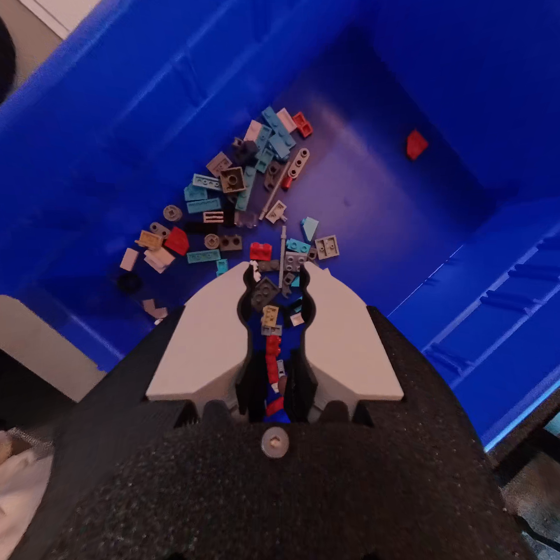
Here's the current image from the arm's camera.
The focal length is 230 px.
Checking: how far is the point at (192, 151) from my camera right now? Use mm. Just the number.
148
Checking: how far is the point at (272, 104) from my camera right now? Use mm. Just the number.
172
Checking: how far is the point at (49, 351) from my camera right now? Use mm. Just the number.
182
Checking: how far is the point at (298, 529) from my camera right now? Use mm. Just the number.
39
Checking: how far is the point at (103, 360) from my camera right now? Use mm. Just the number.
138
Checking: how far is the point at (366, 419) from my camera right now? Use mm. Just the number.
60
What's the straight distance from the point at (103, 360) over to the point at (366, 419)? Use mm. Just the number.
148
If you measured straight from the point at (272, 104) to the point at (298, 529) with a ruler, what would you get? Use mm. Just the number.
216
